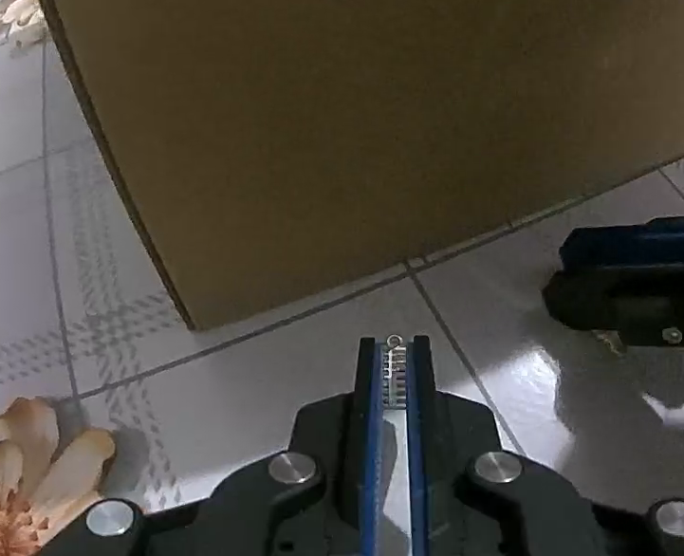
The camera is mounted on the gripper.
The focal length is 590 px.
<question>Compare the depth of the point at (633,401) and the point at (129,3). Which is farther?</question>
<answer>point at (633,401)</answer>
<question>Which is further off, the point at (224,339) or the point at (180,83)?</question>
<answer>point at (224,339)</answer>
<question>What's farther from the viewpoint: the point at (70,185) or the point at (607,430)?</question>
<answer>point at (70,185)</answer>
<question>how far between the point at (70,185) and the point at (607,430)
Use inches.</question>
<answer>7.1</answer>
<question>If I'm looking through this camera, how far away is the point at (560,21)? Use inches.</question>
<answer>4.0</answer>
